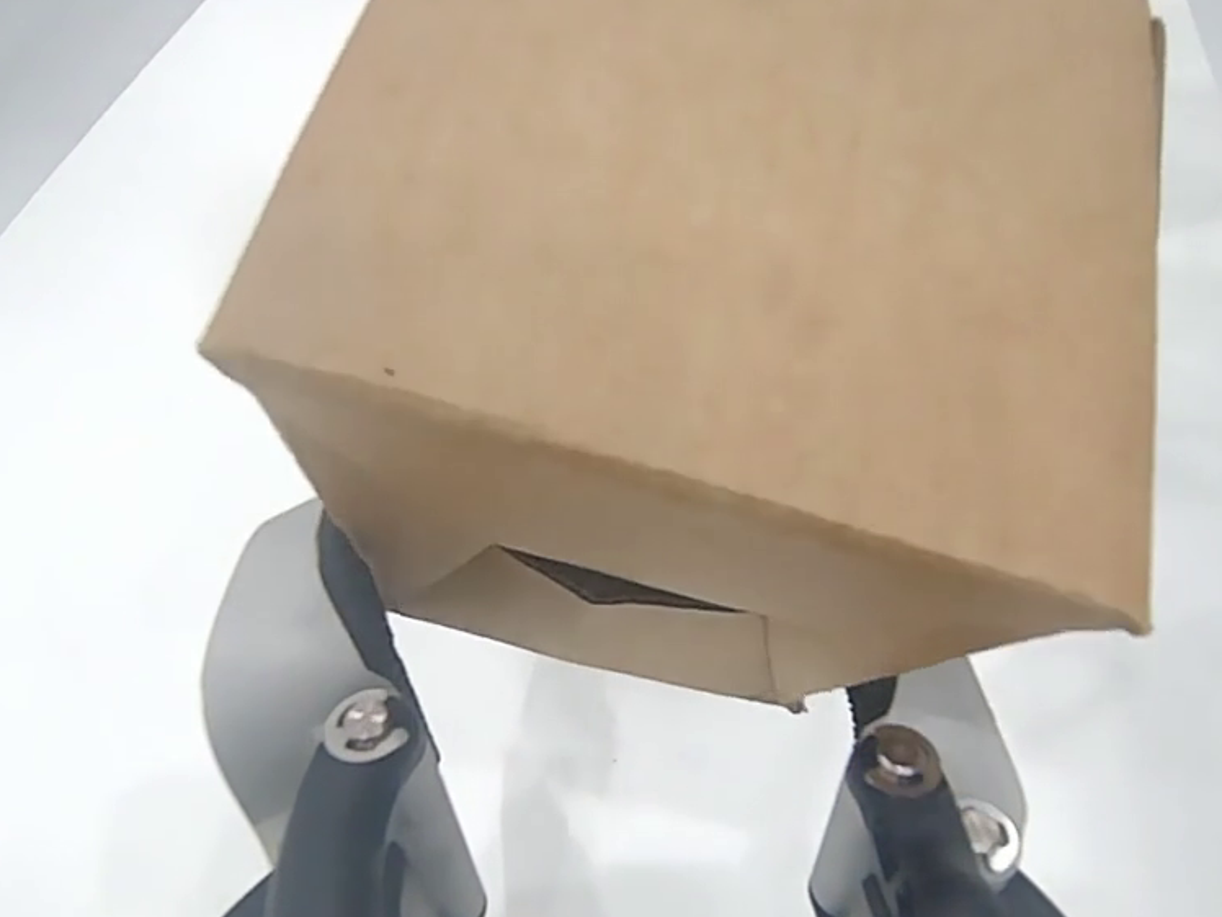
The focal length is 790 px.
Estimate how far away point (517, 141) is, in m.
0.073
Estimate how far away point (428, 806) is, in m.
0.087
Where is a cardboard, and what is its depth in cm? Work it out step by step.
Position in the image: (691, 291)
Endpoints: (321, 99), (1151, 406)
Size in the image = √((1151 − 321)² + (406 − 99)²) = 885 px
Physical size ≈ 8.4 cm
Distance = focal length × physical size ÷ size in the image = 790 × 8.4 ÷ 885 = 7.5 cm
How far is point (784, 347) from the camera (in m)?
0.070
